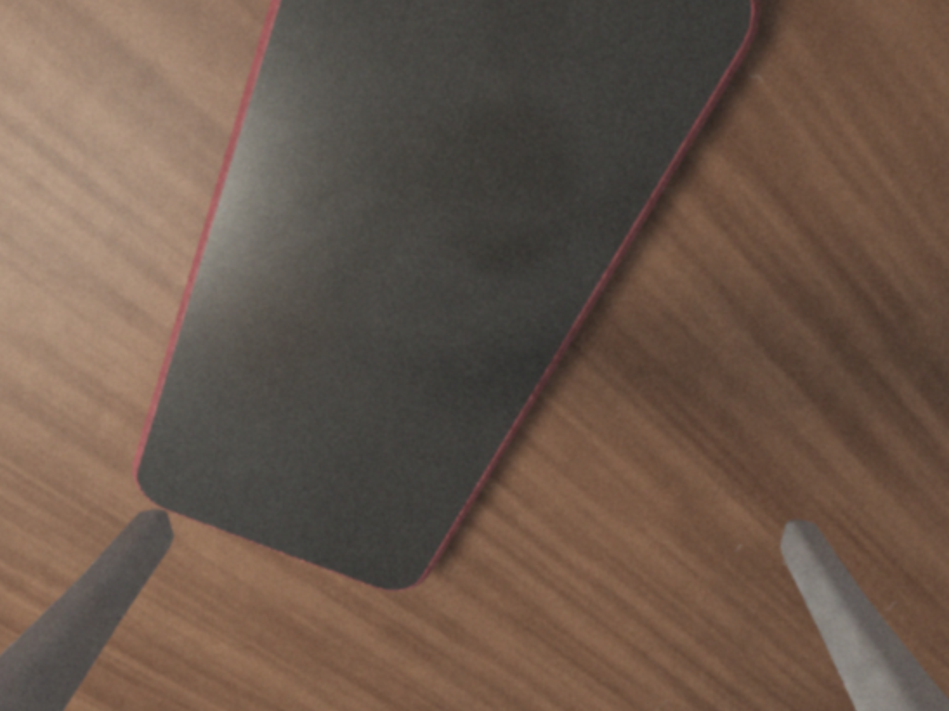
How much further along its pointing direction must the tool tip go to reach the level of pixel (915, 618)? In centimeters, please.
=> 5.7 centimeters.
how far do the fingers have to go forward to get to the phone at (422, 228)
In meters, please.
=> 0.048 meters.
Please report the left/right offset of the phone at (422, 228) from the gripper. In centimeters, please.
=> Left by 1.2 centimeters.
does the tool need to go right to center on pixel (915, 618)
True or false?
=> True.
